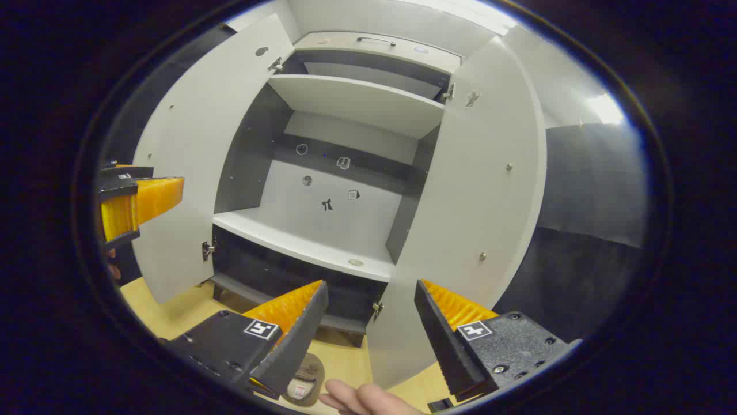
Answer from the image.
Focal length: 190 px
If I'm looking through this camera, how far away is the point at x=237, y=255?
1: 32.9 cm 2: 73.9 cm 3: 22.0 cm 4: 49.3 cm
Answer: 4
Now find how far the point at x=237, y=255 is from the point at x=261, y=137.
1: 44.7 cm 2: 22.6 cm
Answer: 1
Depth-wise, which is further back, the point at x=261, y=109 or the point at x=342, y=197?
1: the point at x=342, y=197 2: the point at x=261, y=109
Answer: 1
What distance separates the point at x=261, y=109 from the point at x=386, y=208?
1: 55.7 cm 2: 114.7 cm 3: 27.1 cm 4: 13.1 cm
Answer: 1
